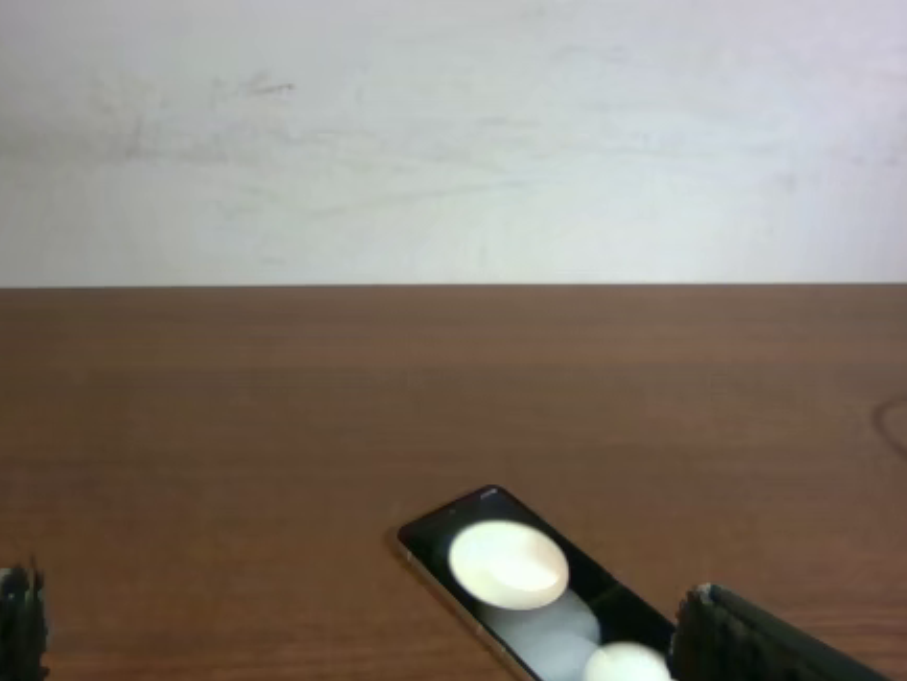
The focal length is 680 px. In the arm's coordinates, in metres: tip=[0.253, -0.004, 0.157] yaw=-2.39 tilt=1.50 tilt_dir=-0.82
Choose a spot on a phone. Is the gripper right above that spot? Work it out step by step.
Phone: pixel (569, 627)
Going straight down, the gripper lands: below the image
Gap right in the image ≈ 0.087 m
Gap up in the image ≈ 0.139 m
Image right, in the arm's axes = (cos(yaw), sin(yaw)) = (cos(-2.39), sin(-2.39)) = (-0.731, -0.683)
Image up, in the arm's axes = (-sin(yaw), cos(yaw)) = (0.683, -0.731)
Move = gap right × image right + gap up × image up = 0.087 × (-0.731, -0.683) + 0.139 × (0.683, -0.731) = (0.031, -0.161) m
Goal = tip + move = (0.253, -0.004) + (0.031, -0.161) = (0.284, -0.165) m
Distance to move = √(0.031² + (-0.161)²) = 0.164 m
Lined up (within 0.02 m)? 0.164 ≥ 0.02, so no
